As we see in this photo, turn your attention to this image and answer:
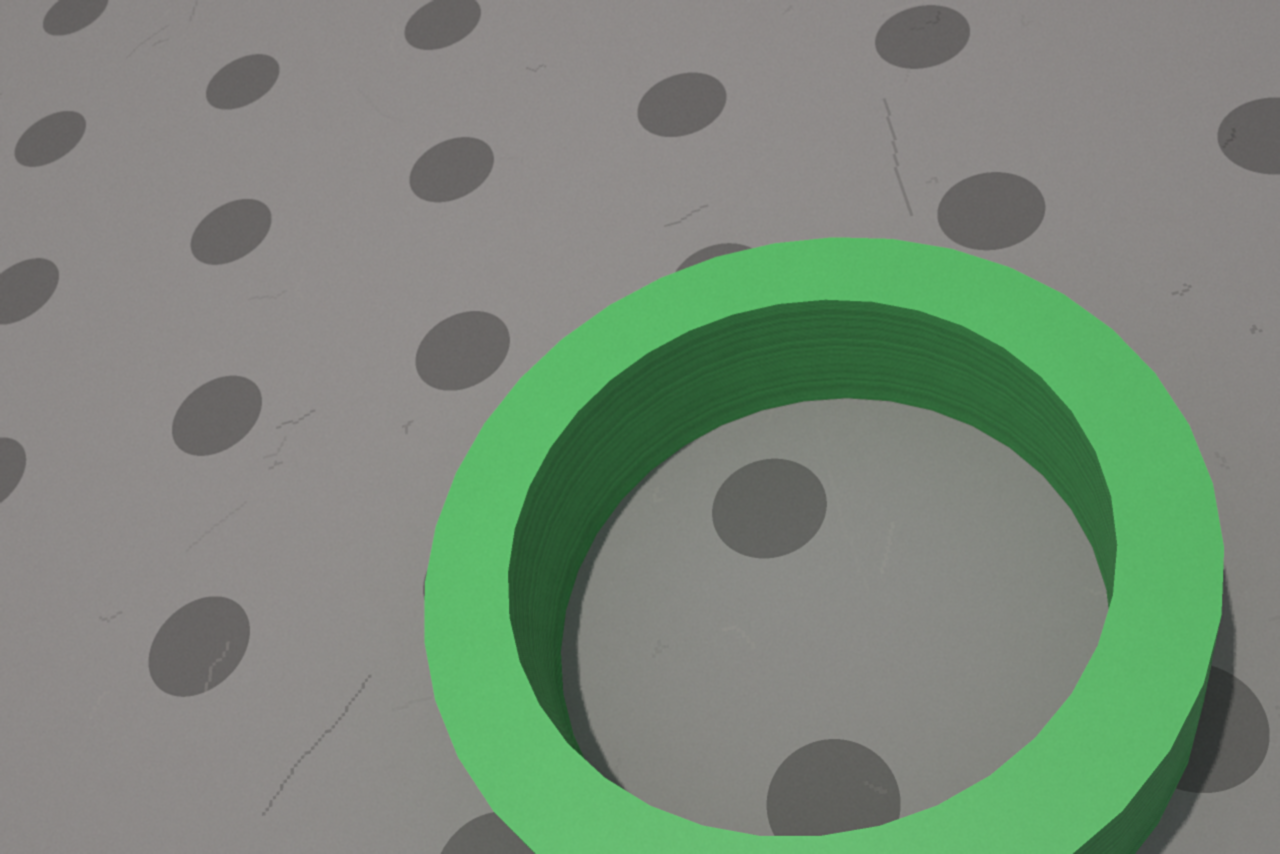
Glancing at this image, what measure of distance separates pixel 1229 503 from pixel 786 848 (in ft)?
0.27

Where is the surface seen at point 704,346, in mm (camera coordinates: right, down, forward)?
(9, -12, 199)

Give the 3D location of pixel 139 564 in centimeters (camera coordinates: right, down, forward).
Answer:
(-8.3, 2.3, 22.8)

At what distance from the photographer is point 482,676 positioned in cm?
17.2

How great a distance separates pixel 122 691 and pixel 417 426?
0.06 metres

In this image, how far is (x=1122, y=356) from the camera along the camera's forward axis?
17.5 cm

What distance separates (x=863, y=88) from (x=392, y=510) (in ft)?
0.37

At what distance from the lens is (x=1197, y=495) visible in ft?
0.53

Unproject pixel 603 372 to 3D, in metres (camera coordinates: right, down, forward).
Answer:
(-0.005, -0.008, 0.195)

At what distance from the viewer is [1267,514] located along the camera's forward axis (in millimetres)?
184

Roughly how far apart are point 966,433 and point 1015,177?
0.05m

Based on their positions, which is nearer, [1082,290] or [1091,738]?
[1091,738]

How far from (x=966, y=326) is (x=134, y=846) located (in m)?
0.14

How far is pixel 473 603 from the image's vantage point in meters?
0.18

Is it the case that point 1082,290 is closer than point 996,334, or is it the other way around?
point 996,334

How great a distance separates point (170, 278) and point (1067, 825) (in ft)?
0.64

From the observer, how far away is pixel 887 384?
0.21m

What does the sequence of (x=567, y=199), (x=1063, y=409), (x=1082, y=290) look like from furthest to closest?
1. (x=567, y=199)
2. (x=1082, y=290)
3. (x=1063, y=409)

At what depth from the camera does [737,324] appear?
0.20m

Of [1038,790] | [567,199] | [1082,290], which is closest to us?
[1038,790]

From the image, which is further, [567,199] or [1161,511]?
[567,199]

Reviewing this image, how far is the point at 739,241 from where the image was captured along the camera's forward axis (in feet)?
0.77

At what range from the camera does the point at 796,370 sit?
0.21 metres
